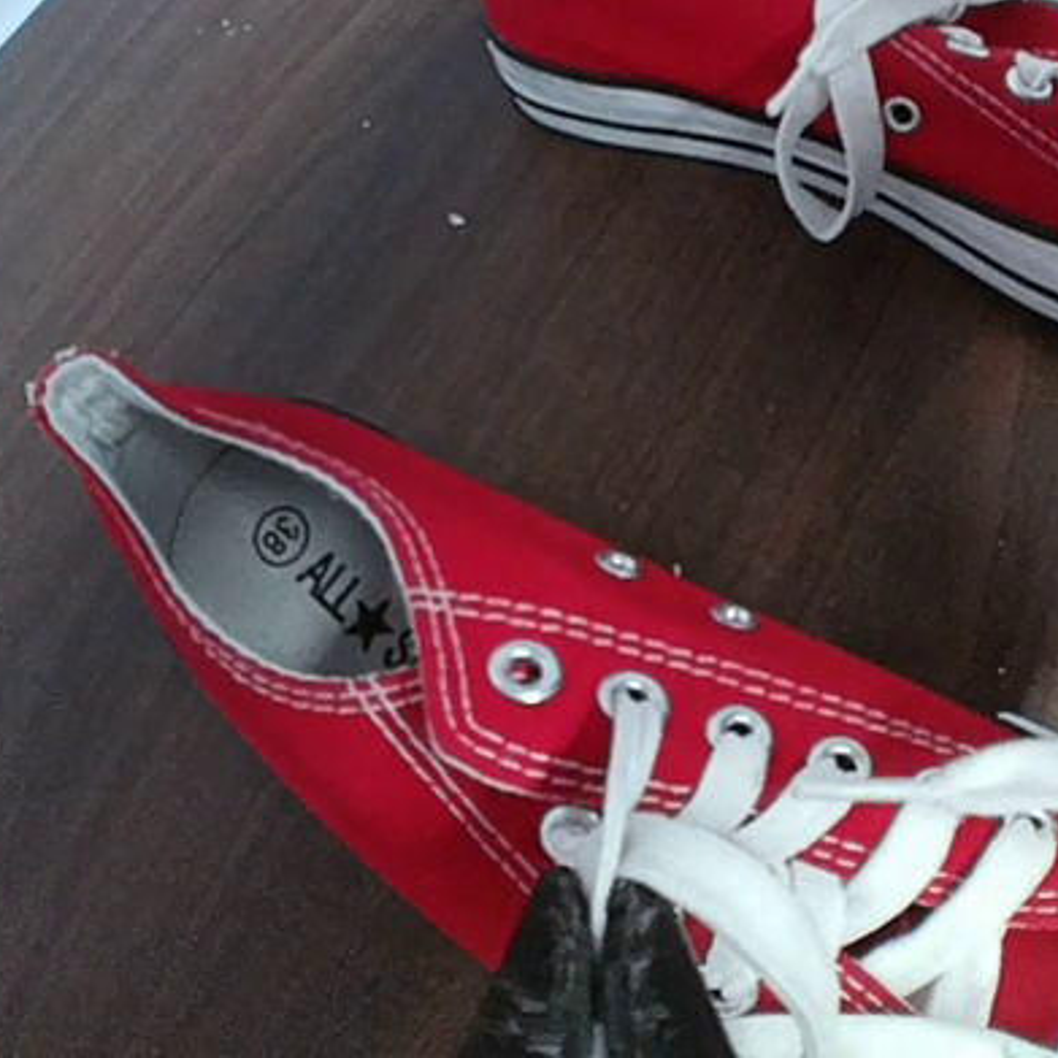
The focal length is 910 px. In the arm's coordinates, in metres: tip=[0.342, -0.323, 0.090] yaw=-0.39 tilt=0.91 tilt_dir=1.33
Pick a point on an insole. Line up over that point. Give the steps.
Insole: at (280, 558)
Going straight down, the gripper lands at: (668, 888)
Gap right in the picture ≈ -0.077 m
Gap up in the picture ≈ 0.064 m
Picture right, in the arm's axes = (cos(yaw), sin(yaw)) = (cos(-0.39), sin(-0.39)) = (0.925, -0.380)
Picture up, in the arm's axes = (-sin(yaw), cos(yaw)) = (0.380, 0.925)
Move = gap right * picture right + gap up * picture up = -0.077 * (0.925, -0.380) + 0.064 * (0.380, 0.925) = (-0.047, 0.088) m
Target = tip + move = (0.342, -0.323) + (-0.047, 0.088) = (0.295, -0.235) m
Distance to move = sqrt((-0.047)^2 + 0.088^2) = 0.100 m
Lined up already (within 0.02 m)? 0.100 >= 0.02, so no
